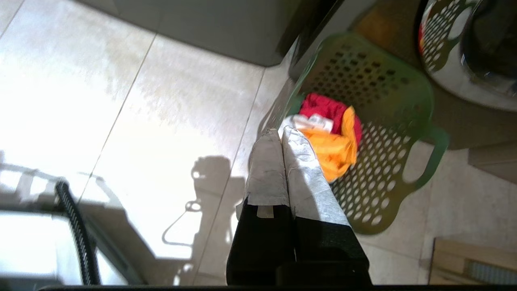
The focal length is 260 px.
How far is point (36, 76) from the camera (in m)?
0.70
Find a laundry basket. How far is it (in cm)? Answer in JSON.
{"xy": [388, 133], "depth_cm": 65.3}
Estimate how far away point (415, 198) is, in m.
0.89
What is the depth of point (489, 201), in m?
0.95
